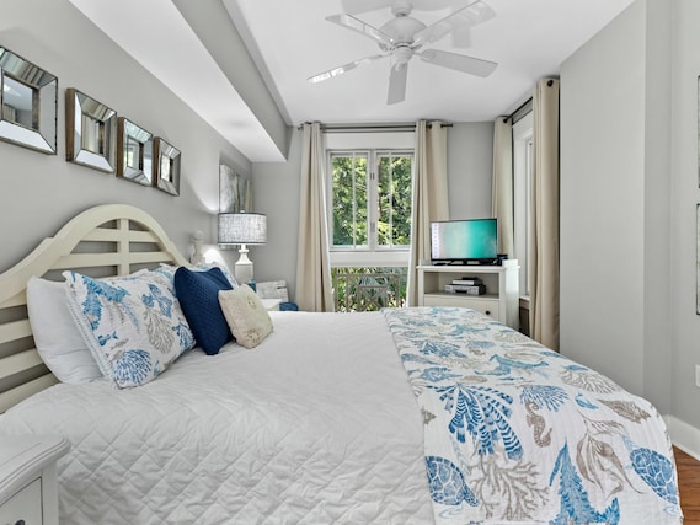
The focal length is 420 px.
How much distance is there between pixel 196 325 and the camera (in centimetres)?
181

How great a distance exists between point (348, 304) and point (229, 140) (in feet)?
7.07

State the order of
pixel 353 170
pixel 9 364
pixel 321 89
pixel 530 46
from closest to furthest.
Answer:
pixel 9 364, pixel 530 46, pixel 321 89, pixel 353 170

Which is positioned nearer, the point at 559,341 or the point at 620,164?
the point at 620,164

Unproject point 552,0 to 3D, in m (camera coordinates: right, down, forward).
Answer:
(1.12, -1.45, 2.35)

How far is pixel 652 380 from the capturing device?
2349 millimetres

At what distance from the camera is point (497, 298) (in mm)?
4038

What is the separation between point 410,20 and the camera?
2210 mm

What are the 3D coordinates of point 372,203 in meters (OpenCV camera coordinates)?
(0.25, -0.67, 4.79)

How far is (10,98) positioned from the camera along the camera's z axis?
1351 millimetres

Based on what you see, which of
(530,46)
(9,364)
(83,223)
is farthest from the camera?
(530,46)

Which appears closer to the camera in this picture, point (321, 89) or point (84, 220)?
point (84, 220)

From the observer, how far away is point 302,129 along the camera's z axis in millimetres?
4573

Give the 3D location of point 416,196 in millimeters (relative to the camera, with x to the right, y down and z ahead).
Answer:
(704, -704, 4492)

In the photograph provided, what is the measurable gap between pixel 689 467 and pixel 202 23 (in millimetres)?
3140

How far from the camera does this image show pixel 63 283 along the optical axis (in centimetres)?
146

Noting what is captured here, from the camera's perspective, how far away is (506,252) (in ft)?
14.5

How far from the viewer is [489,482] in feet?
3.67

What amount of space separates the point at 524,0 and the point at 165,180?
229cm

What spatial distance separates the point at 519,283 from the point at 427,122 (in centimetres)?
193

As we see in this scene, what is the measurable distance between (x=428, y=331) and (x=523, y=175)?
282 cm

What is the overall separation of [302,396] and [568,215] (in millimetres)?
2631

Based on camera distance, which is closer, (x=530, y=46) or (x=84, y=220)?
(x=84, y=220)
